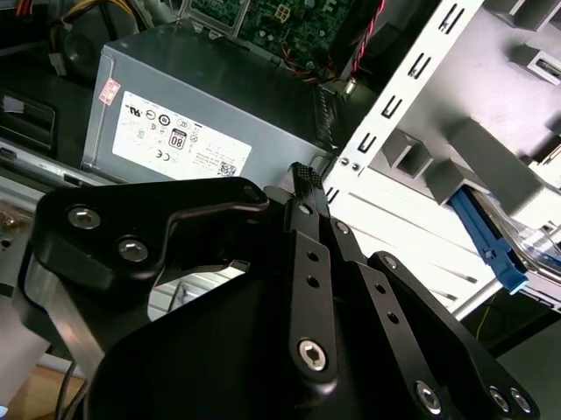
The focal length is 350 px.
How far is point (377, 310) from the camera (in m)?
0.084
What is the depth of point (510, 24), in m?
0.284
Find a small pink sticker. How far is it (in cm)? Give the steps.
Position in the image: (110, 92)
Edge pixels: (103, 102), (115, 80)
Size in pixels = sqrt((115 - 103)^2 + (102 - 80)^2) = 25 px
Actual size: about 1.5 cm
Distance from the camera = focal length * actual size / size in pixels = 350 * 1.5 / 25 = 21.0 cm
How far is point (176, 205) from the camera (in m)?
0.092
